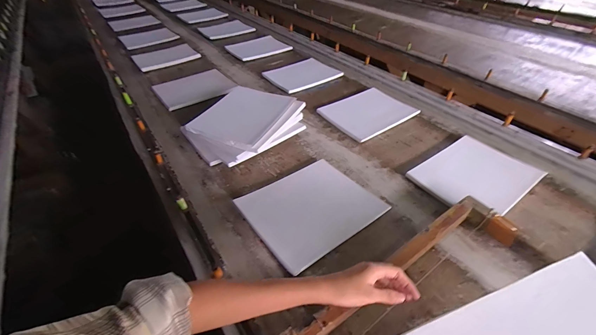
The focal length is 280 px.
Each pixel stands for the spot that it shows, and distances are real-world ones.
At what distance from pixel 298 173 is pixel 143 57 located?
44.78 inches

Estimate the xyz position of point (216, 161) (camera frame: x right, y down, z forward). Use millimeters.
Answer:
(-221, -17, 762)

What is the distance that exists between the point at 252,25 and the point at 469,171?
1504mm

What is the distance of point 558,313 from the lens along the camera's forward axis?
0.34 meters

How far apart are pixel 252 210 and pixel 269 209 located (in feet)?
0.13

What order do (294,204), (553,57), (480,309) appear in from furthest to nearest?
(553,57), (294,204), (480,309)

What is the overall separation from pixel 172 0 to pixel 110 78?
1.67 metres

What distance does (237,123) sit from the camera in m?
0.86

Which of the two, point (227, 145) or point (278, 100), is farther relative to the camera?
point (278, 100)

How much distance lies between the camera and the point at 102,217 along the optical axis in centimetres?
140.9

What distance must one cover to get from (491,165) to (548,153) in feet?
0.58

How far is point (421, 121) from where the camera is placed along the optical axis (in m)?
0.92

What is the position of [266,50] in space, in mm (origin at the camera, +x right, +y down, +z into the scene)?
(-158, -585, 1392)

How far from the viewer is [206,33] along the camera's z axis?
1662mm

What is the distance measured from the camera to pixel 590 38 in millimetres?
1548

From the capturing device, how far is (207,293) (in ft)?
1.14

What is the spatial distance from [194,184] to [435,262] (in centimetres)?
59.5

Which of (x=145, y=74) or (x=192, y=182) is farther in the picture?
(x=145, y=74)

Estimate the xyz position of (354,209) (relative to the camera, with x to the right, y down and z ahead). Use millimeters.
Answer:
(128, 96, 638)

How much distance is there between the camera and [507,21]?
1.82 metres

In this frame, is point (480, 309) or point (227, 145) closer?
point (480, 309)

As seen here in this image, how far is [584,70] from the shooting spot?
128.1 cm

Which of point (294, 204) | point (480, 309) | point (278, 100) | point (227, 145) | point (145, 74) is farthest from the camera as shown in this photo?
point (145, 74)
